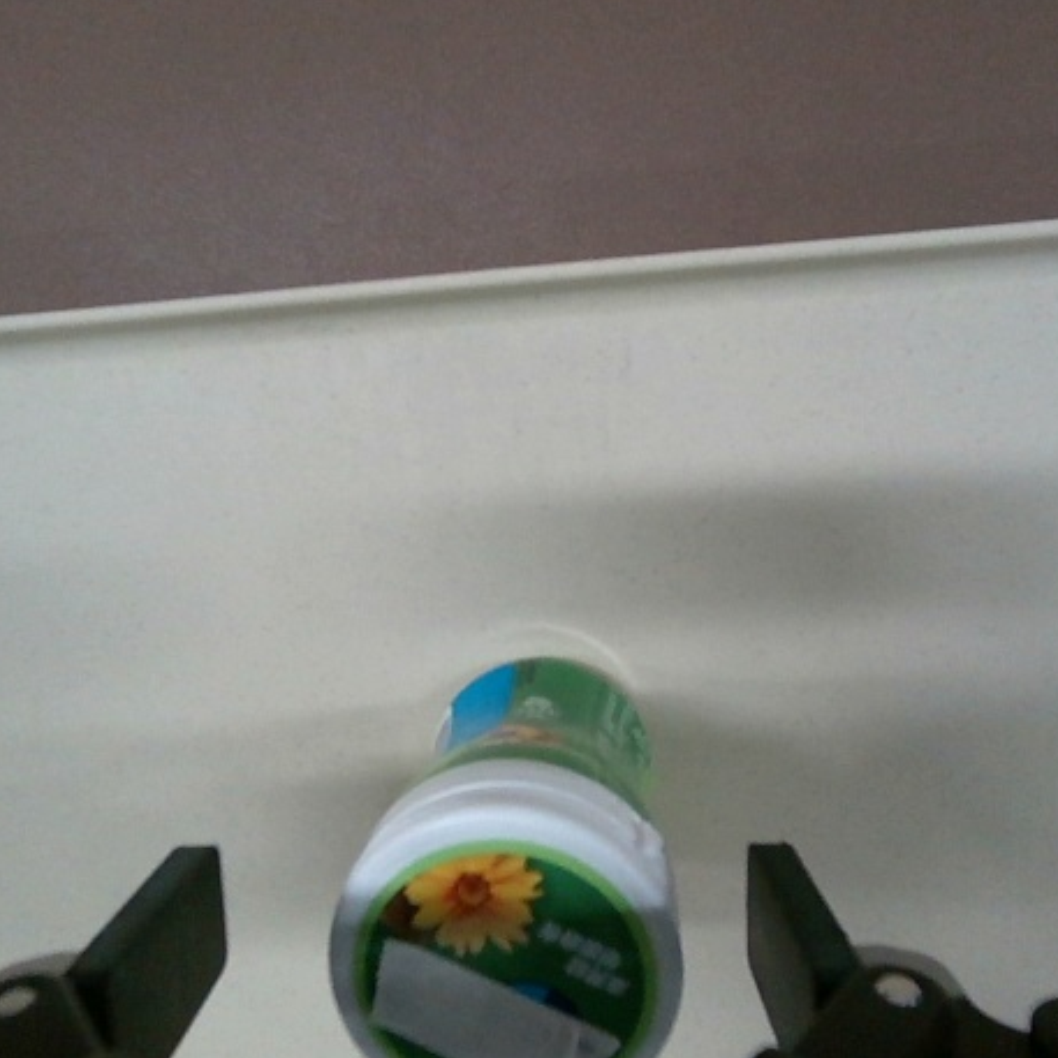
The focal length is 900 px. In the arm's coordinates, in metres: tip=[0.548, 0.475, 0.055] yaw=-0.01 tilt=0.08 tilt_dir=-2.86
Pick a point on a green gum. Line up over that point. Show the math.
Green gum: pixel (515, 904)
Going straight down, the gripper lands at: (489, 851)
Offset right in the image ≈ 0.007 m
Offset up in the image ≈ 0.002 m
Image right, in the arm's axes = (cos(yaw), sin(yaw)) = (cos(-0.01), sin(-0.01)) = (1.000, -0.010)
Image up, in the arm's axes = (-sin(yaw), cos(yaw)) = (0.010, 1.000)
Move = offset right × image right + offset up × image up = 0.007 × (1.000, -0.010) + 0.002 × (0.010, 1.000) = (0.007, 0.002) m
Target = tip + move = (0.548, 0.475) + (0.007, 0.002) = (0.555, 0.477) m
Length of the move = √(0.007² + 0.002²) = 0.007 m
Already lined up (within 0.02 m)? 0.007 < 0.02, so yes
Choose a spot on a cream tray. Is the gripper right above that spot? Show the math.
Cream tray: pixel (211, 519)
Going straight down, the gripper lands at: (489, 851)
Offset right in the image ≈ -0.074 m
Offset up in the image ≈ 0.051 m
Image right, in the arm's axes = (cos(yaw), sin(yaw)) = (cos(-0.01), sin(-0.01)) = (1.000, -0.010)
Image up, in the arm's axes = (-sin(yaw), cos(yaw)) = (0.010, 1.000)
Move = offset right × image right + offset up × image up = -0.074 × (1.000, -0.010) + 0.051 × (0.010, 1.000) = (-0.073, 0.052) m
Target = tip + move = (0.548, 0.475) + (-0.073, 0.052) = (0.475, 0.527) m
Length of the move = √((-0.073)² + 0.052²) = 0.090 m
Lined up (within 0.02 m)? 0.090 ≥ 0.02, so no
